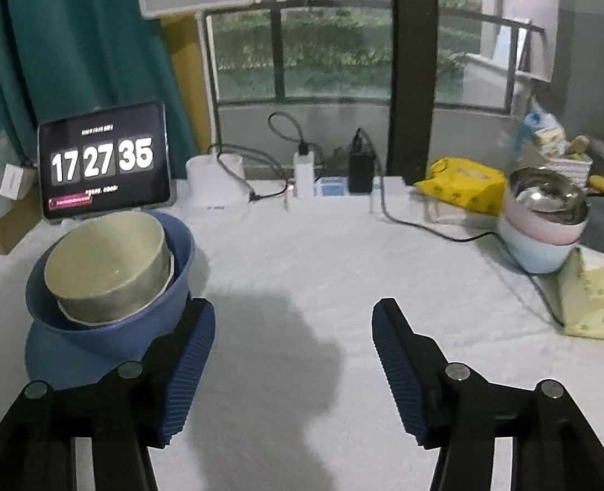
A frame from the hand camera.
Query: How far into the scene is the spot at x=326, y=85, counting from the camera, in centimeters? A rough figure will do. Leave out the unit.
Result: 60
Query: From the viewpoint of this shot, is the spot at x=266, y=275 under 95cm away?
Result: yep
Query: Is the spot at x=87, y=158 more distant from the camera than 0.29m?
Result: yep
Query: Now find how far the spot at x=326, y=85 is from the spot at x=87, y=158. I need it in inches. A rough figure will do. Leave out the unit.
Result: 18
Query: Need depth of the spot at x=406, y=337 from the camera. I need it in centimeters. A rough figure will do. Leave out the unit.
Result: 9
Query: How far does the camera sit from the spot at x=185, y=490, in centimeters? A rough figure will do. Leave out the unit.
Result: 20
